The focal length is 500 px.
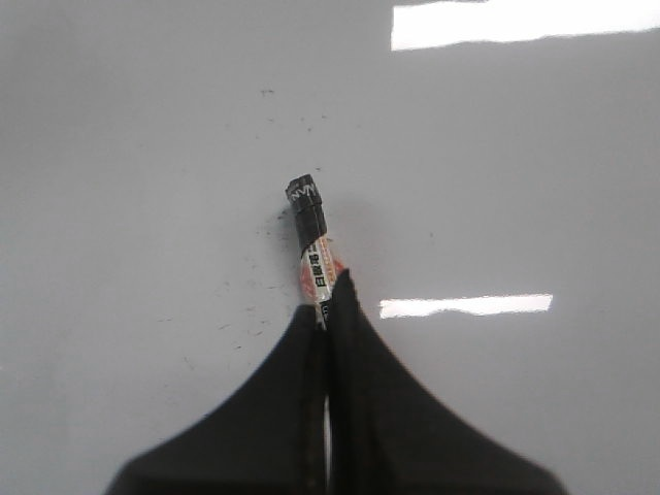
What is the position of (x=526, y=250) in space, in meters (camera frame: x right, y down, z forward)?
(0.129, 0.017, 0.335)

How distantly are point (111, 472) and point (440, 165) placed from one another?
28.9 centimetres

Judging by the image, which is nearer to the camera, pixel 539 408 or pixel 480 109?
pixel 539 408

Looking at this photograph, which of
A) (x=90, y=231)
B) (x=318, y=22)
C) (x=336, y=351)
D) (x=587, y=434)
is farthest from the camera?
(x=318, y=22)

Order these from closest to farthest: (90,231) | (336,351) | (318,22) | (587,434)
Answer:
(336,351) < (587,434) < (90,231) < (318,22)

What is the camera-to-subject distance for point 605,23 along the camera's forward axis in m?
0.365

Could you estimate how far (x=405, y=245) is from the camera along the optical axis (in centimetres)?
33.9

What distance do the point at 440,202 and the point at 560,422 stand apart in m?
0.154

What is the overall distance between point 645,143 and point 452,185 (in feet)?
0.436

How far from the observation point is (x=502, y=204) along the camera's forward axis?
1.123 ft

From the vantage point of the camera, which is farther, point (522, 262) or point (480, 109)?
point (480, 109)

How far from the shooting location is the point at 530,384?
0.317 meters

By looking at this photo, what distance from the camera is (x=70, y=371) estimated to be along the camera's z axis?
33.0 centimetres

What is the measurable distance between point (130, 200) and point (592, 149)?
0.320 m

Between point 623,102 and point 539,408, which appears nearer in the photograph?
point 539,408

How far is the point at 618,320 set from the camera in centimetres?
32.3

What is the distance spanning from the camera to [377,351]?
97mm

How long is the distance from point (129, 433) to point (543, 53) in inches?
14.91

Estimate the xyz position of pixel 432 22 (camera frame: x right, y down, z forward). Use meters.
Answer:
(0.075, -0.148, 0.373)

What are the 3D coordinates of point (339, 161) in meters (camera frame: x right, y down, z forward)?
(0.006, -0.044, 0.354)

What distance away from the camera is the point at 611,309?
325 mm

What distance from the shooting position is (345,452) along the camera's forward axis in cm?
8.4

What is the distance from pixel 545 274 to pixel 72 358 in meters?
0.312
